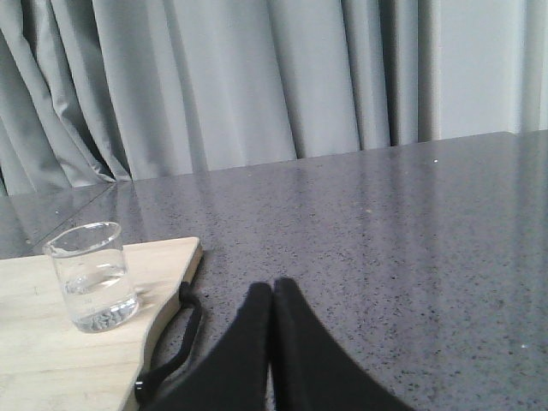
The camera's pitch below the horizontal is 20 deg.
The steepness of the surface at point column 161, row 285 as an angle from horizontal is 0 deg.
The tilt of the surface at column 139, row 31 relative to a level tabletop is 89 deg.
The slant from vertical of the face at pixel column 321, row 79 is 1 deg.
